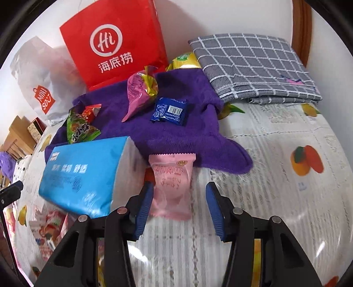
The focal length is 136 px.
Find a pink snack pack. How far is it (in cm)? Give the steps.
Pixel: (172, 187)
Opposite edges: (172, 153), (172, 219)
Span in pixels = 219 - 153 = 66 px
Actual span: about 7.2 cm
Distance = focal length * actual span / span in pixels = 136 * 7.2 / 66 = 14.8 cm
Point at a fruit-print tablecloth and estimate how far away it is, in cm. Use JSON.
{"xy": [276, 154], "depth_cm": 15.4}
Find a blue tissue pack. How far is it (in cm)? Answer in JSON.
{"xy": [84, 174], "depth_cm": 10.8}
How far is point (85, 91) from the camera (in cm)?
31.3
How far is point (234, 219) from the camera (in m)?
0.07
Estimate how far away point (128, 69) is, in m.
0.27
